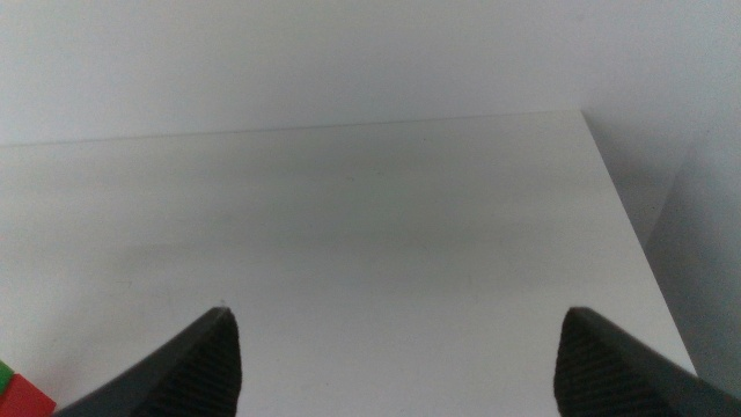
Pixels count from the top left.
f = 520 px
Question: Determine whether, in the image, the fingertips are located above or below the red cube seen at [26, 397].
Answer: The fingertips appear above the red cube seen at [26, 397] in the image.

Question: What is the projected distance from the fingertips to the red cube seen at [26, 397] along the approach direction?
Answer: About 7.4 inches.

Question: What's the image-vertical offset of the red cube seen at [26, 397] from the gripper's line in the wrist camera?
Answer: You need 6.8 inches down.

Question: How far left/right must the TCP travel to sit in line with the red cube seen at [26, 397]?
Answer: 9.5 inches to the left or so.

